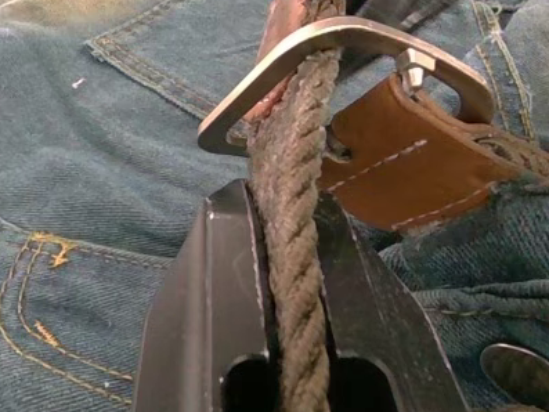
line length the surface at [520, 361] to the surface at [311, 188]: 6.6 cm
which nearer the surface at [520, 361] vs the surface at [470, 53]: the surface at [520, 361]
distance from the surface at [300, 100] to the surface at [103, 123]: 14.0 cm
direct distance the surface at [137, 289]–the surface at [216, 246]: 8.9 cm
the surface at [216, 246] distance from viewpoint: 7.1 cm
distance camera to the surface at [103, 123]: 19.9 cm
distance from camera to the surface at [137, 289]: 15.2 cm
